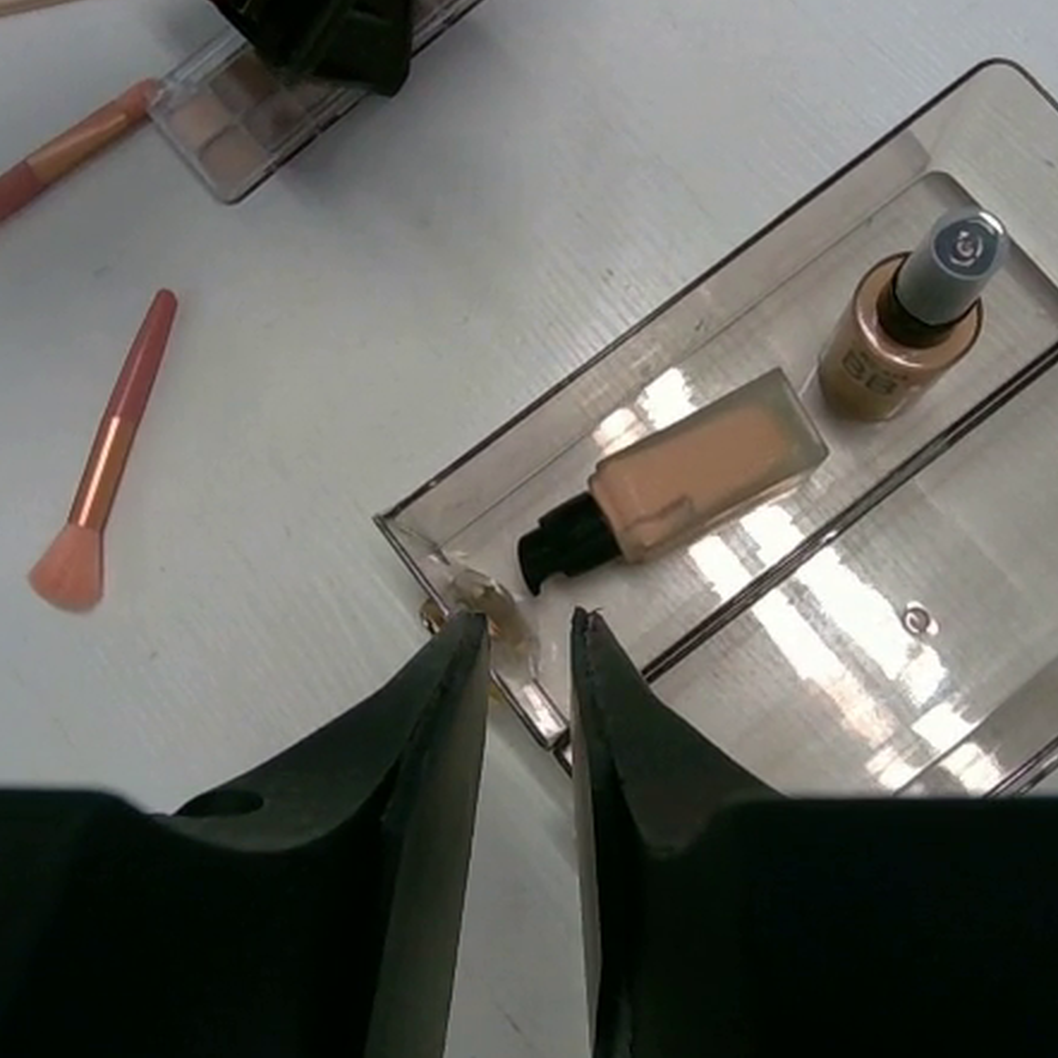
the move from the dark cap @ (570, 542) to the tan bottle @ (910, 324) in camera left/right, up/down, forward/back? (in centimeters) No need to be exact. Right by 9 cm, up by 6 cm, back by 4 cm
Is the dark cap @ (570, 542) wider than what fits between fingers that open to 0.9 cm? Yes
